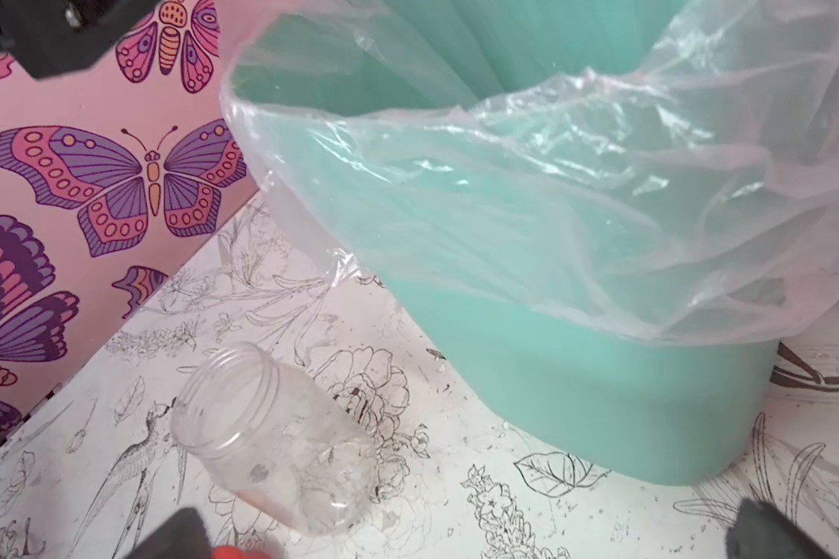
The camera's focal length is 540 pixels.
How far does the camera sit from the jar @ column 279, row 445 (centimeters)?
30.1 cm, roughly.
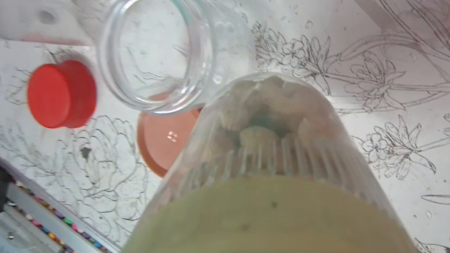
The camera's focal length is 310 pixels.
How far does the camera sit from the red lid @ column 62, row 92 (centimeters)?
32.1 cm, roughly.
